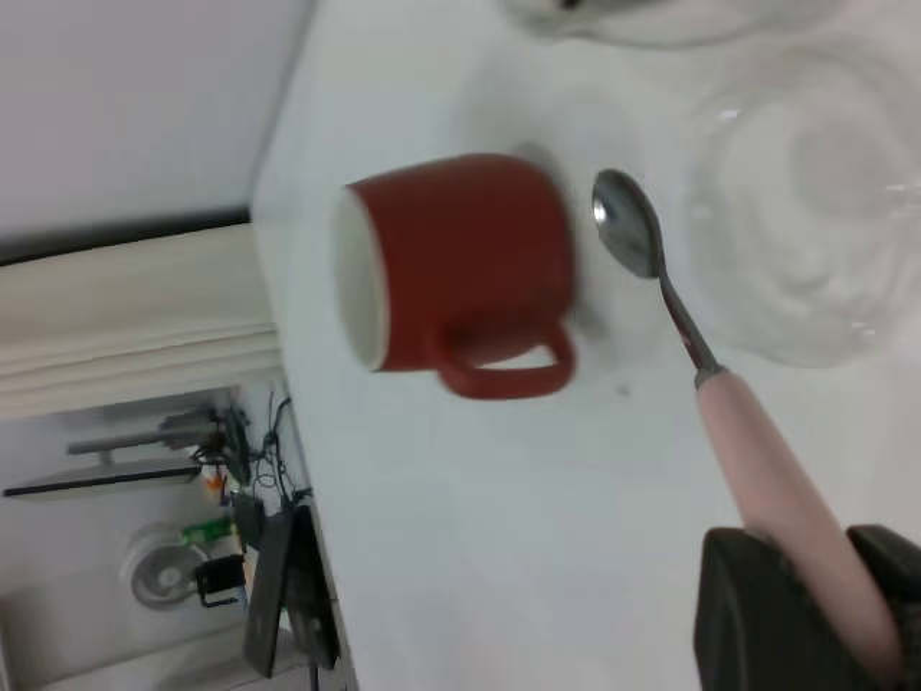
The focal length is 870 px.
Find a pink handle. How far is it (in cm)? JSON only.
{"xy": [779, 503], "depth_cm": 12.1}
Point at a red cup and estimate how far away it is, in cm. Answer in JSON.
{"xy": [455, 255], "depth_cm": 34.7}
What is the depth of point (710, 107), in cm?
28.8
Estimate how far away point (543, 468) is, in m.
0.44
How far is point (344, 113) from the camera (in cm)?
63.3
